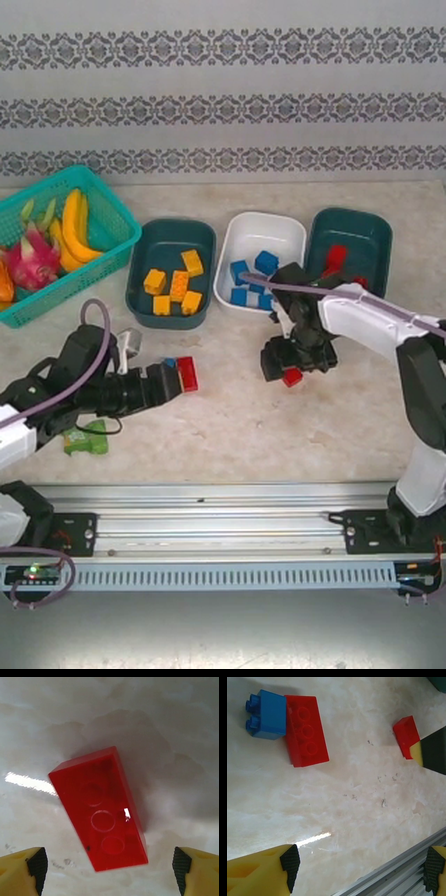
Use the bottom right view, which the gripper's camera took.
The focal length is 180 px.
Q1. how should u move the fingers to reach the blue brick at [266, 713] (side, height, depth)
In millimeters, please. No need to be exact. Just the number. Use signs: + is right and up and forward.
A1. [-76, 63, 81]

